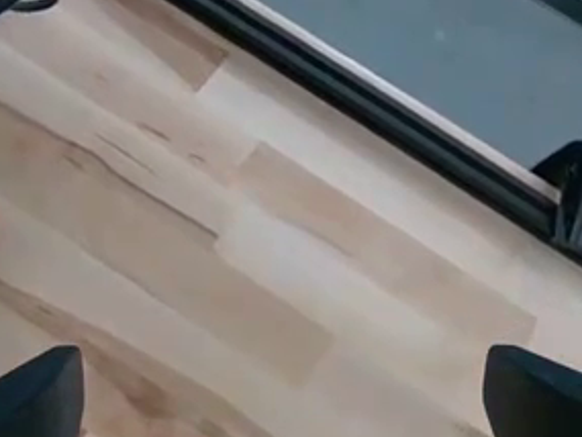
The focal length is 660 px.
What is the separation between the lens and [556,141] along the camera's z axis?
5.185ft

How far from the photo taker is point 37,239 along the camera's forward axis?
0.41 meters

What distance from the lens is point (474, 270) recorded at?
0.46m

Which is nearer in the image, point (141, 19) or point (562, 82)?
point (141, 19)

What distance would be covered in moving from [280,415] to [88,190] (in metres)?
0.19

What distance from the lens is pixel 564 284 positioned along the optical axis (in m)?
0.47

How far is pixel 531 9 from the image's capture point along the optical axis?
1714 millimetres

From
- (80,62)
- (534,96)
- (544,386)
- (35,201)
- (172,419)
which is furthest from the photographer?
(534,96)

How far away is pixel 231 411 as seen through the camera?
15.56 inches

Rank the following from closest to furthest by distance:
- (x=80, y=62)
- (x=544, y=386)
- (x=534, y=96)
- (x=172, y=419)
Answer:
(x=544, y=386), (x=172, y=419), (x=80, y=62), (x=534, y=96)

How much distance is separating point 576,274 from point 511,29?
134.1cm

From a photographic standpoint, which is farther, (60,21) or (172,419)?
(60,21)

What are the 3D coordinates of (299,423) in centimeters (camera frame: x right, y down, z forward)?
(0.4, 12.5, 40.1)

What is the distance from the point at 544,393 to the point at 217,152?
1.236 ft

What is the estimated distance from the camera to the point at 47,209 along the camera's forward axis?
0.41 meters

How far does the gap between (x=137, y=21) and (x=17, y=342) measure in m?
0.24

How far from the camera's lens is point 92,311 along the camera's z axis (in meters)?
0.40

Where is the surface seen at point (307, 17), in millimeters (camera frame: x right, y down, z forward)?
(33, -459, 1565)

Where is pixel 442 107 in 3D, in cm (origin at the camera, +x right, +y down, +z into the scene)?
(33.6, -24.9, 155.0)

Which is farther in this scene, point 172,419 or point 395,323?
point 395,323

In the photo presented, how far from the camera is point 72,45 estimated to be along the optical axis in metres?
0.46

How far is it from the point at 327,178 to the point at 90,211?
0.16 metres

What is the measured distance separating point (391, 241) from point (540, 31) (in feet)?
4.68
